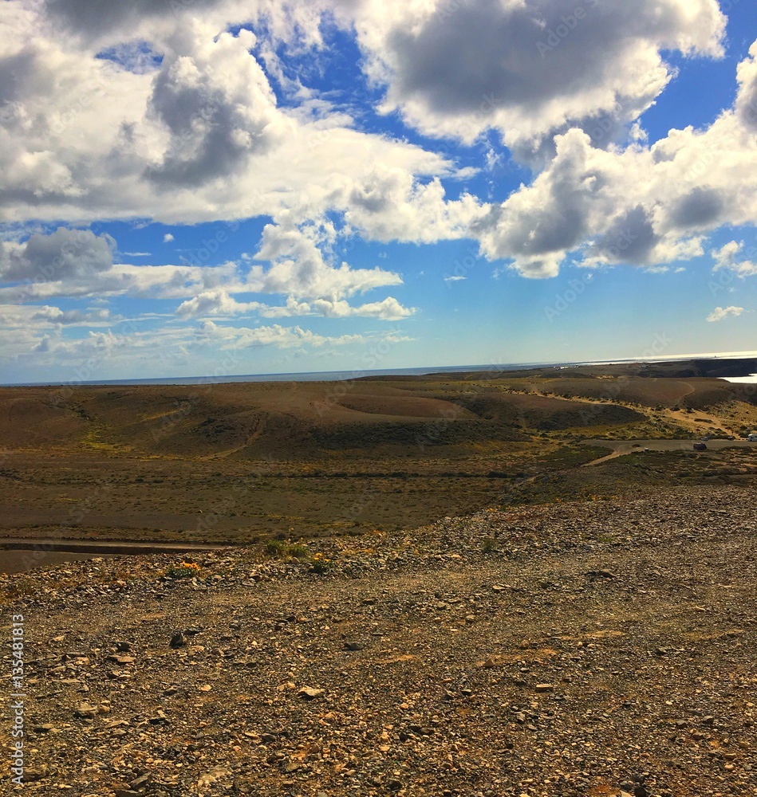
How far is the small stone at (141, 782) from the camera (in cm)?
763.7
